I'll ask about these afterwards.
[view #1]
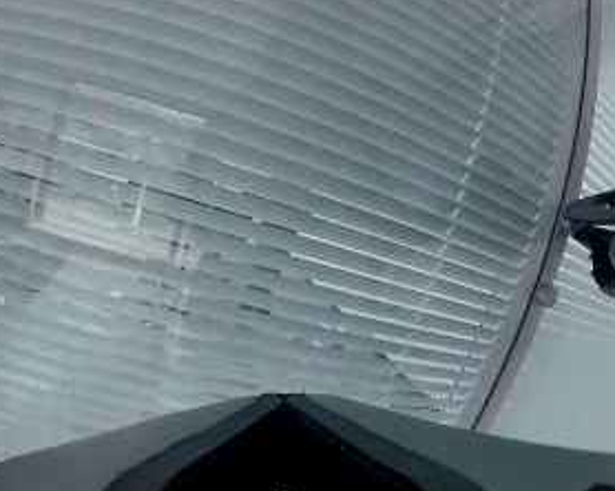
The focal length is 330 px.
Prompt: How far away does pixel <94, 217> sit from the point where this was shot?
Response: 10.1 in.

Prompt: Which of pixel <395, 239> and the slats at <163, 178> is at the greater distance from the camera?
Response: Pixel <395, 239>.

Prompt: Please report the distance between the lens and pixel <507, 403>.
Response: 17.9 in.

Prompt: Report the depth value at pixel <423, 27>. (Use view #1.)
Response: 12.2 in.

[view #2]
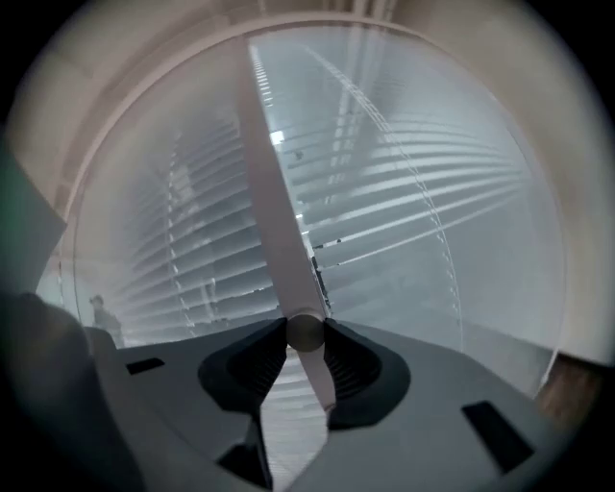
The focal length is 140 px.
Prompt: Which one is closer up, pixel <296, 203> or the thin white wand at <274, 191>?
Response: The thin white wand at <274, 191>.

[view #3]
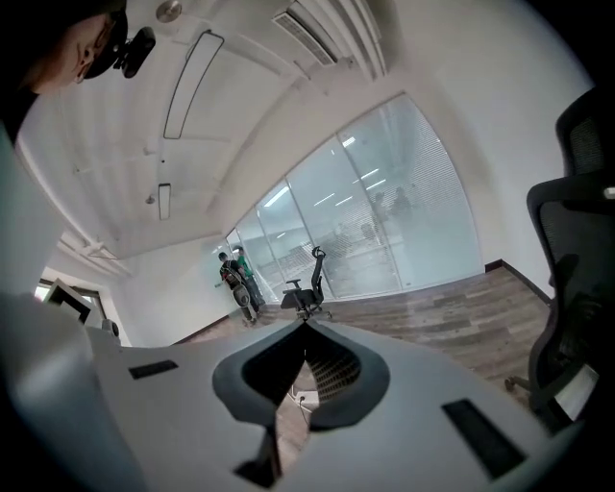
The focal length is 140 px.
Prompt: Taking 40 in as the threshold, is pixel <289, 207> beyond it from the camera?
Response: Yes.

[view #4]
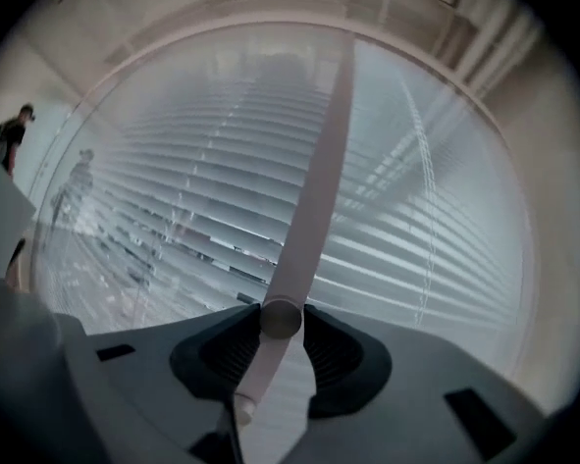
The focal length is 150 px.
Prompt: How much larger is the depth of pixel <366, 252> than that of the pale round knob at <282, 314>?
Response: 1.7 in.

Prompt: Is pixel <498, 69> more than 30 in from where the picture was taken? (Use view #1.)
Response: No.

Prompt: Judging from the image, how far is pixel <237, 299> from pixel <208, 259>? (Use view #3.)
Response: 63.9 in.

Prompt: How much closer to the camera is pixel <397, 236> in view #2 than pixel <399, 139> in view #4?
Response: 1.7 in.

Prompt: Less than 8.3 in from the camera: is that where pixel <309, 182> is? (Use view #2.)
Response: Yes.

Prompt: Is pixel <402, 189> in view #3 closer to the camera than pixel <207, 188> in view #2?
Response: No.

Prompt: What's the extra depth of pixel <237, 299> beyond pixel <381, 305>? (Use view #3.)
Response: 49.1 in.

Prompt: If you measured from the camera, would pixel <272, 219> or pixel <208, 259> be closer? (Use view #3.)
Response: Pixel <272, 219>.

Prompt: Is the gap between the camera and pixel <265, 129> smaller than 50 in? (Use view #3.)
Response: No.

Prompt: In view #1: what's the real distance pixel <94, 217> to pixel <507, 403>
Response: 23.4 in.

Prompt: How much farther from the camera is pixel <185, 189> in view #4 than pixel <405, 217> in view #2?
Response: 0.9 in.

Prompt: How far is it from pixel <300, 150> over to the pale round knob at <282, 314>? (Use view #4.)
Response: 6.5 in.

